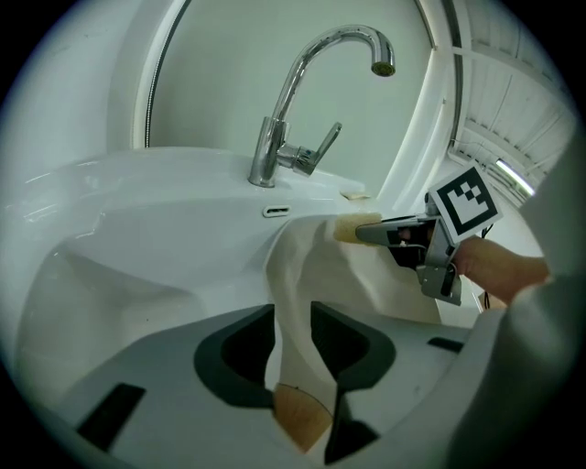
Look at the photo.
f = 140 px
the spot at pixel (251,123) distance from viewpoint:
12.1 in
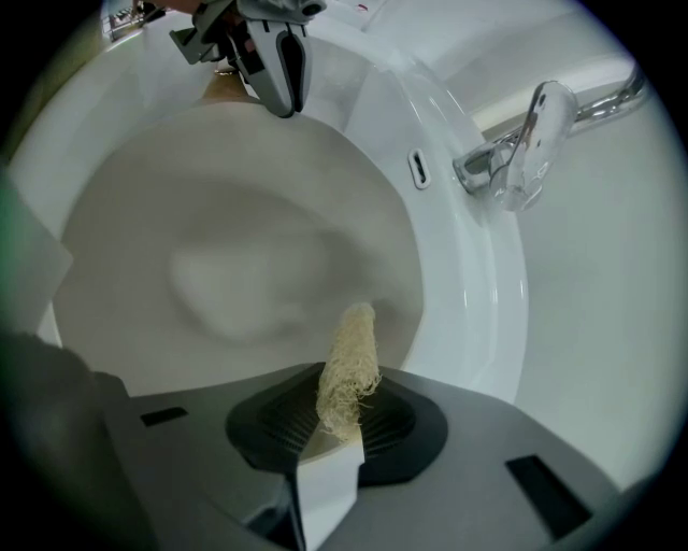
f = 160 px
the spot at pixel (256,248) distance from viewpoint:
6.6 in
